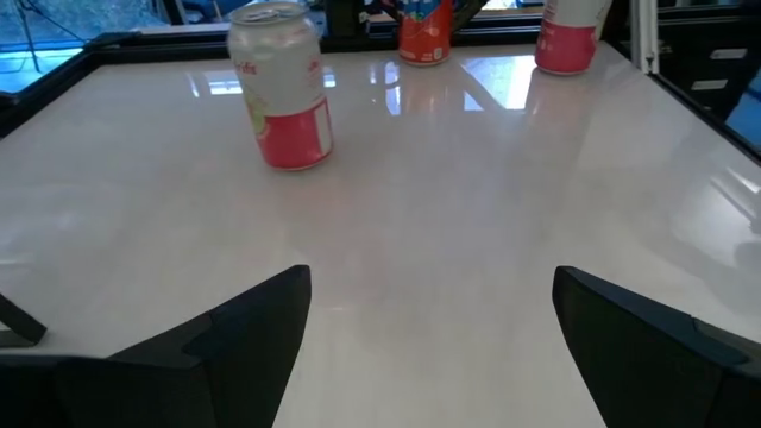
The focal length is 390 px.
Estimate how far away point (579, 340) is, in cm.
9.1
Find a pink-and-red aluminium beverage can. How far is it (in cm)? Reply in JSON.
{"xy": [566, 43], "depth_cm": 43.1}
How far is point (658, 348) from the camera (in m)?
0.067
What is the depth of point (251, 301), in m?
0.082
